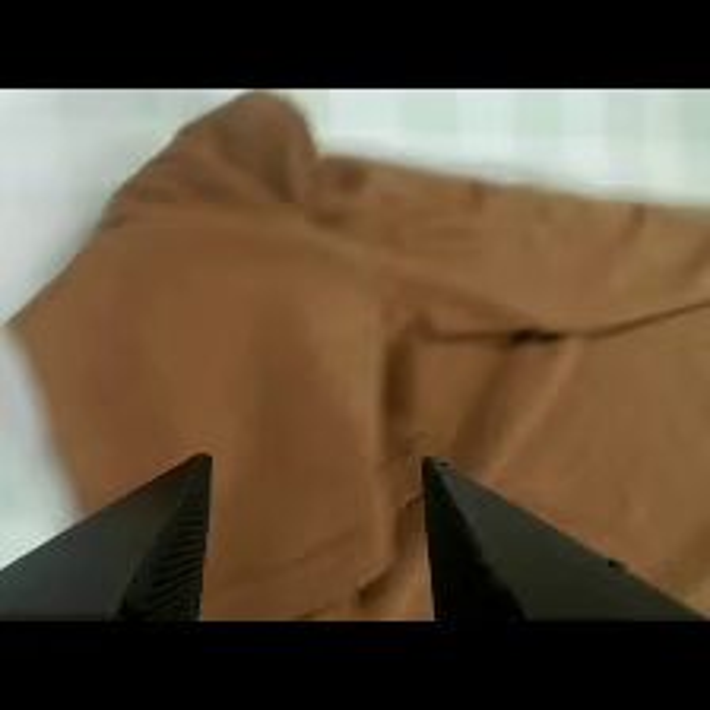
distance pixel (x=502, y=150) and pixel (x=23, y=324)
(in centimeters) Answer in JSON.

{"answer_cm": 25}

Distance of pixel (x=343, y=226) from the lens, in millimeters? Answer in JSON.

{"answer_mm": 329}

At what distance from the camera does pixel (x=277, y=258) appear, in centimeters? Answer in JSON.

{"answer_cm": 31}

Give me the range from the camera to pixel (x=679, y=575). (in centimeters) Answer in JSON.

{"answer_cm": 46}

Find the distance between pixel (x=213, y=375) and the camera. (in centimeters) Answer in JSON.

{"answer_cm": 29}

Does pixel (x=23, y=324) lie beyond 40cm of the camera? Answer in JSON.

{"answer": false}

